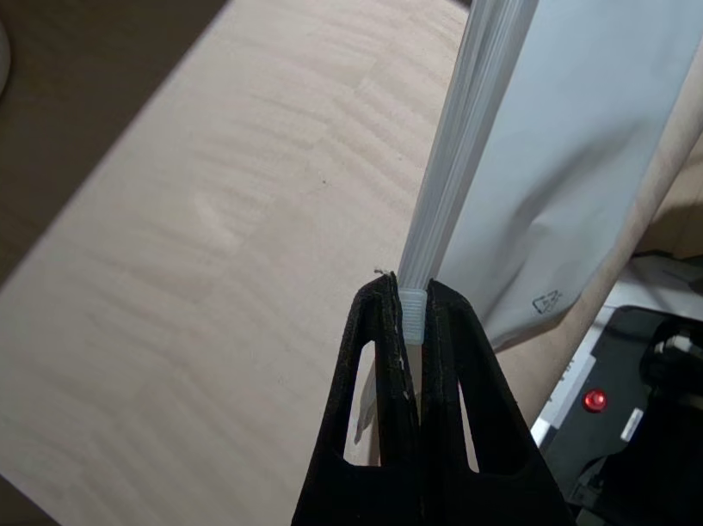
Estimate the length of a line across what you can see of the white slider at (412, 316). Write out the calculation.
True size ≈ 1.2 cm
Edge pixels: (412, 288), (412, 345)
Size in the image = 345 - 288 = 57 px
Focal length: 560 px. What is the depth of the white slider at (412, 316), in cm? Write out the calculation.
Distance = focal length * true size / size in the image = 560 * 1.2 / 57 = 11.8 cm
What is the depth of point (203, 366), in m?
0.212
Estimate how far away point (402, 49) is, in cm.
23.7
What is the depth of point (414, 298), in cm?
11.5
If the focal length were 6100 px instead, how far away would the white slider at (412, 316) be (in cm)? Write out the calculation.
Distance = focal length * true size / size in the image = 6100 * 1.2 / 57 = 128.4 cm
